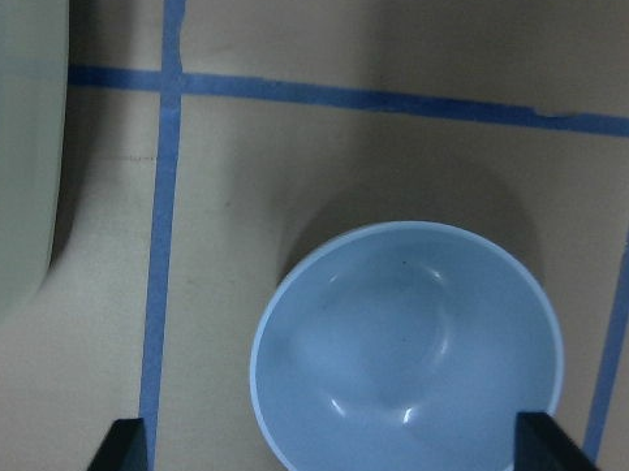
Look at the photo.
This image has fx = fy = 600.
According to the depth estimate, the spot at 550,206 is 31.2 centimetres from the camera.
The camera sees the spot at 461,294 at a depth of 30.3 centimetres.
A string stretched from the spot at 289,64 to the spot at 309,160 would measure 4.7 centimetres.
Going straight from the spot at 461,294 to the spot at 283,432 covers 10.9 centimetres.
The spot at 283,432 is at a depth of 27.9 centimetres.
